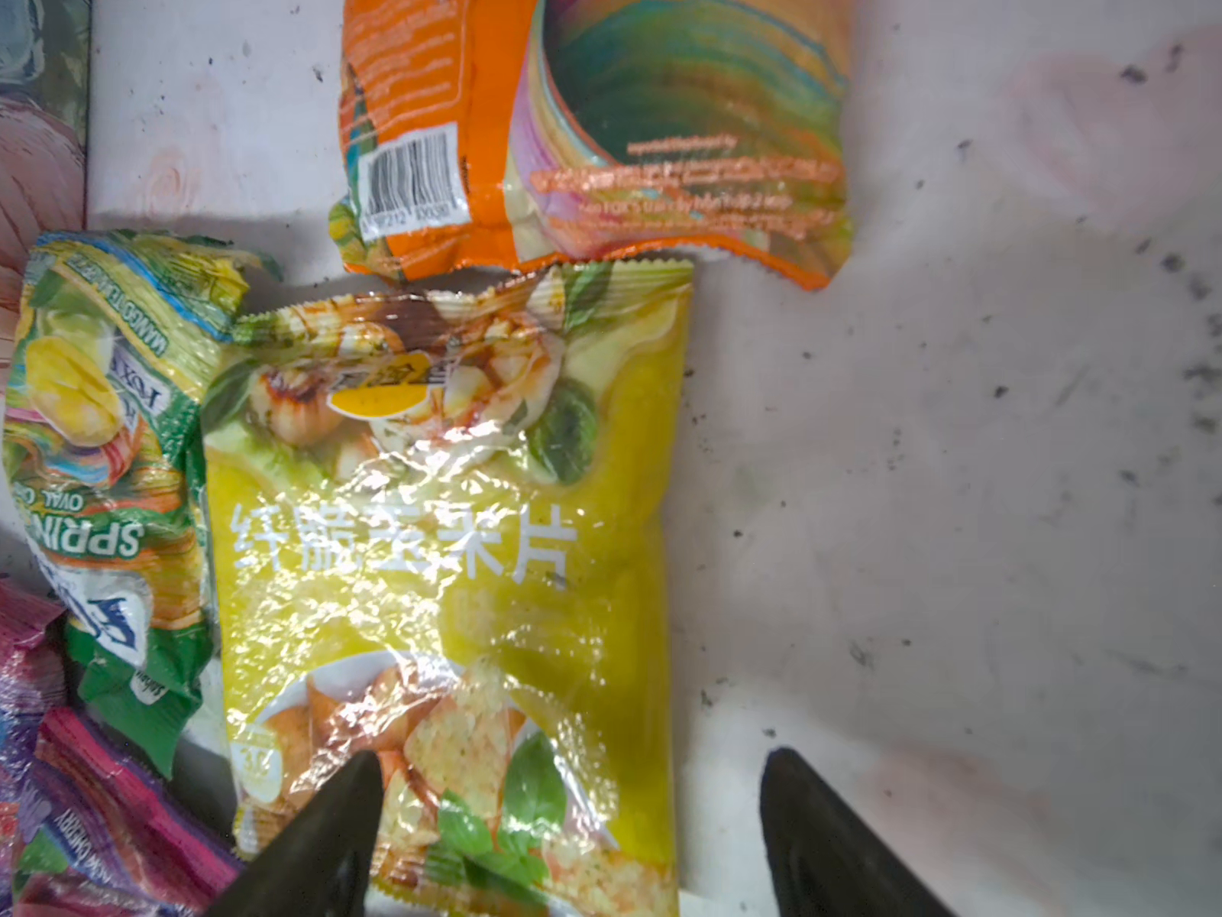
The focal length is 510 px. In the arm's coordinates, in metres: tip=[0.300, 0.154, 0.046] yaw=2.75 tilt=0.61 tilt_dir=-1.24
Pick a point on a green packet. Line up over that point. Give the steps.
Green packet: pixel (130, 300)
Going straight down, the gripper lands at: (592, 753)
Offset right in the image ≈ -0.146 m
Offset up in the image ≈ 0.099 m
Image right, in the arm's axes = (cos(yaw), sin(yaw)) = (cos(2.75), sin(2.75)) = (-0.924, 0.382)
Image up, in the arm's axes = (-sin(yaw), cos(yaw)) = (-0.382, -0.924)
Move = offset right * image right + offset up * image up = -0.146 * (-0.924, 0.382) + 0.099 * (-0.382, -0.924) = (0.097, -0.147) m
Goal = tip + move = (0.300, 0.154) + (0.097, -0.147) = (0.397, 0.007) m
Length of the move = sqrt(0.097^2 + (-0.147)^2) = 0.176 m
Lined up before the move (within 0.02 m)? 0.176 >= 0.02, so no
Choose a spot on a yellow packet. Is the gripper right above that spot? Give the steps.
Yellow packet: pixel (441, 437)
Going straight down, the gripper lands at: (592, 753)
Offset right in the image ≈ -0.032 m
Offset up in the image ≈ 0.059 m
Image right, in the arm's axes = (cos(yaw), sin(yaw)) = (cos(2.75), sin(2.75)) = (-0.924, 0.382)
Image up, in the arm's axes = (-sin(yaw), cos(yaw)) = (-0.382, -0.924)
Move = offset right * image right + offset up * image up = -0.032 * (-0.924, 0.382) + 0.059 * (-0.382, -0.924) = (0.007, -0.067) m
Goal = tip + move = (0.300, 0.154) + (0.007, -0.067) = (0.307, 0.087) m
Length of the move = sqrt(0.007^2 + (-0.067)^2) = 0.067 m
Lined up (within 0.02 m)? 0.067 >= 0.02, so no
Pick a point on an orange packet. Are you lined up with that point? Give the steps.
Orange packet: pixel (553, 131)
Going straight down, the gripper lands at: (592, 753)
Offset right in the image ≈ -0.007 m
Offset up in the image ≈ 0.113 m
Image right, in the arm's axes = (cos(yaw), sin(yaw)) = (cos(2.75), sin(2.75)) = (-0.924, 0.382)
Image up, in the arm's axes = (-sin(yaw), cos(yaw)) = (-0.382, -0.924)
Move = offset right * image right + offset up * image up = -0.007 * (-0.924, 0.382) + 0.113 * (-0.382, -0.924) = (-0.037, -0.107) m
Goal = tip + move = (0.300, 0.154) + (-0.037, -0.107) = (0.263, 0.047) m
Length of the move = sqrt((-0.037)^2 + (-0.107)^2) = 0.113 m
Lined up (within 0.02 m)? 0.113 >= 0.02, so no
